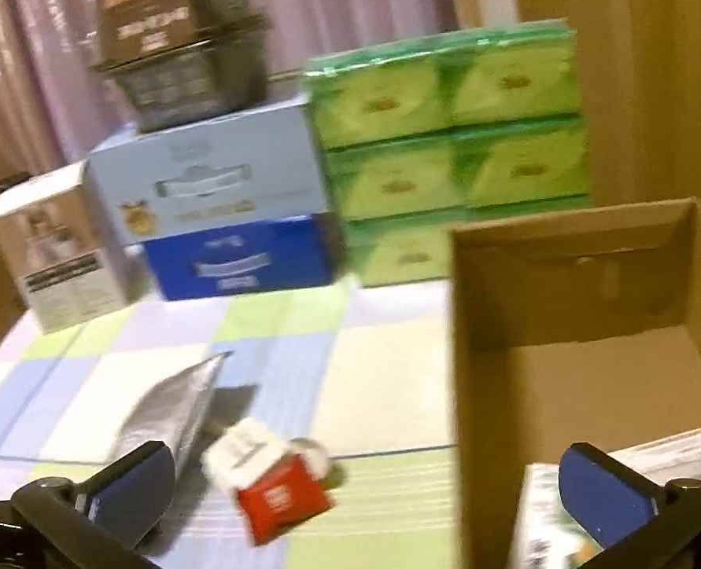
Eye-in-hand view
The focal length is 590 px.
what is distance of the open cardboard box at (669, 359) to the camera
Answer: around 447mm
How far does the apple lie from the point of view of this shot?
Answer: no apple visible
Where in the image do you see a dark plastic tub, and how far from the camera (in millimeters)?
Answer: (180, 37), 540mm
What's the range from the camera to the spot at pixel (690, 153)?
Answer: around 740mm
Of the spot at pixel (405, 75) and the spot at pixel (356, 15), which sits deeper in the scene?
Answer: the spot at pixel (356, 15)
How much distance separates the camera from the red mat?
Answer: not visible
